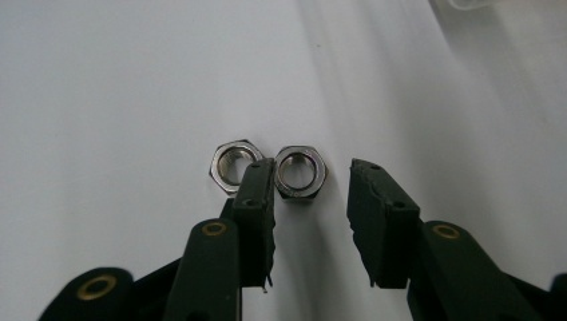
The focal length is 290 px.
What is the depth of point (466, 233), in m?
0.065
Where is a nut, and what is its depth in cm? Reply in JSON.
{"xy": [238, 150], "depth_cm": 11.9}
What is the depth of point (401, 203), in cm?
7.0
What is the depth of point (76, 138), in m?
0.131
